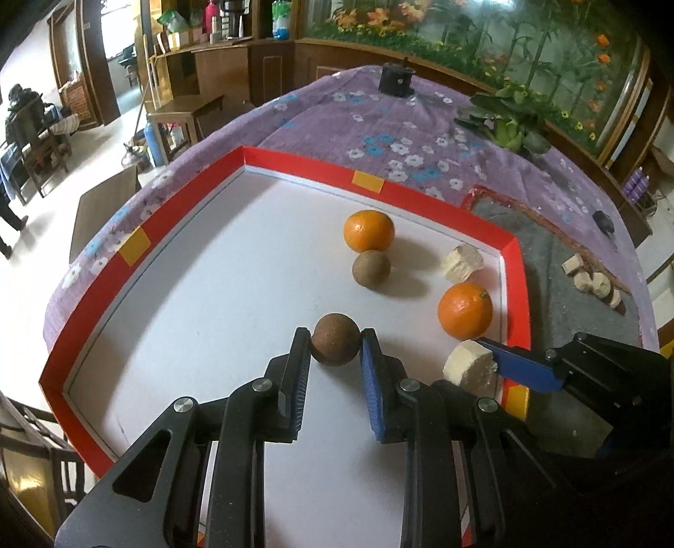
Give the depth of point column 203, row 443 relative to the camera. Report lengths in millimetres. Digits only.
61

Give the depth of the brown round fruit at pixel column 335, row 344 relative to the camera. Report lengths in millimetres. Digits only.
107

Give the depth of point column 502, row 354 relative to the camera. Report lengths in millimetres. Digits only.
110

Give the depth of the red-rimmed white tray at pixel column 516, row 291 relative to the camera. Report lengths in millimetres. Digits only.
153

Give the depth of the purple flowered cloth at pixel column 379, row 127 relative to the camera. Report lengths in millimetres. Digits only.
311

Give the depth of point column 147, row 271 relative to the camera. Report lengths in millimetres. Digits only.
151

